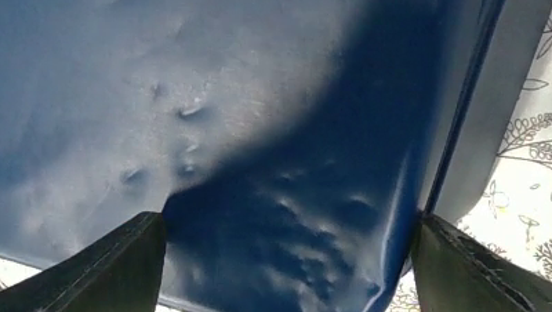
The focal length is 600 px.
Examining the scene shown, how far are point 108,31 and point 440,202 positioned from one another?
9.1 centimetres

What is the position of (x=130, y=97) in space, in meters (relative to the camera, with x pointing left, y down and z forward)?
(0.035, -0.014, 0.145)

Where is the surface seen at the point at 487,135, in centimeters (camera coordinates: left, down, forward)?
(-6.2, -0.6, 17.2)

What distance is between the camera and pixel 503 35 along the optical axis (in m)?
0.142

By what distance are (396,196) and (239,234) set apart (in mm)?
39

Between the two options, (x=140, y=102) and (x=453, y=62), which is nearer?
(x=453, y=62)

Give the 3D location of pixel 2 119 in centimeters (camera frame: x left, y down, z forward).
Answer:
(7.3, -1.0, 16.0)

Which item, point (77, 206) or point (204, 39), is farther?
point (77, 206)

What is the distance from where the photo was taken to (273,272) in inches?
5.56

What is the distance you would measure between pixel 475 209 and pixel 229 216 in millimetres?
98

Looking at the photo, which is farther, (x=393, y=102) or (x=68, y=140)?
(x=68, y=140)

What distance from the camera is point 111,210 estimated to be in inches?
6.07

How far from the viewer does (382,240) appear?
0.430 ft

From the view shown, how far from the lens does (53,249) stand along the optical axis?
16.4 cm

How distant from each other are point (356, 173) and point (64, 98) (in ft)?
0.252

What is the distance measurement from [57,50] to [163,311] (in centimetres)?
21.1

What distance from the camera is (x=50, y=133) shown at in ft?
0.511

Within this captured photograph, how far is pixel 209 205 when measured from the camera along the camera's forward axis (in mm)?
144

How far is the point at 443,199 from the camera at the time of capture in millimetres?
153

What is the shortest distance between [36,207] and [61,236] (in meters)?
0.010

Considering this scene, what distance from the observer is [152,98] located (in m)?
0.143
